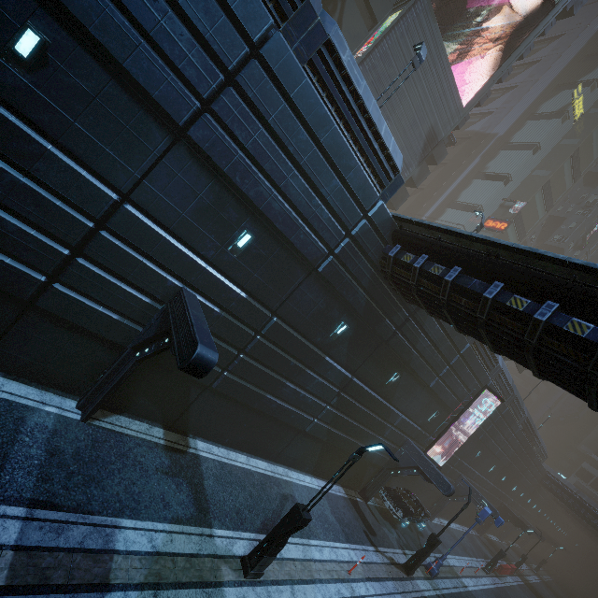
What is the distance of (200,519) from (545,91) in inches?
2718

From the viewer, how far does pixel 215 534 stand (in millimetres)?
9188

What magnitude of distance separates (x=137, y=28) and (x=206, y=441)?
13370 mm

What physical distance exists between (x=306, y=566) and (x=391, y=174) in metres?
14.9

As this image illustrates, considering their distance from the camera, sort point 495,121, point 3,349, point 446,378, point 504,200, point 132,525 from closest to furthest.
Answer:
point 132,525 < point 3,349 < point 446,378 < point 504,200 < point 495,121

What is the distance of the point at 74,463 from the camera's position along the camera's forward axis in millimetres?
7797

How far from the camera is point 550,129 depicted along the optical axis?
42.4 metres

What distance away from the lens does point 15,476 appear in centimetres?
662

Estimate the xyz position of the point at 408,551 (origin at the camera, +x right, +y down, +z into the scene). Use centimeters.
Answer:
(673, 1549, 1833)

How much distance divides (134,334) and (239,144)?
6528 mm

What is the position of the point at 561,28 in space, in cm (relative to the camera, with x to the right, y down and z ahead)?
(4662, -4812, 5319)

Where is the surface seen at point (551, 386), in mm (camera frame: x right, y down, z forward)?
(60915, 21056, 72062)

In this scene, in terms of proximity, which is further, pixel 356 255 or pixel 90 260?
pixel 356 255

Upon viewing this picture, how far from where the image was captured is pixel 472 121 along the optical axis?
55.2 meters

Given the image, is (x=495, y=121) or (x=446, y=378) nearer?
(x=446, y=378)

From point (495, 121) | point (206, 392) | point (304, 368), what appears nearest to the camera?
point (206, 392)

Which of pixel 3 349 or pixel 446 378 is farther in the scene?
pixel 446 378

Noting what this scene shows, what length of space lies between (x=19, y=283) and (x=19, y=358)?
2.37m

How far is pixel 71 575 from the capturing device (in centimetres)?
596

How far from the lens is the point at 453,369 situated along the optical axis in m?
18.8

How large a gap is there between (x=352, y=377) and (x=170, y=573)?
9978 millimetres

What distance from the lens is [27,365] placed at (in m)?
8.55

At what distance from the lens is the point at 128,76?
6.88 m
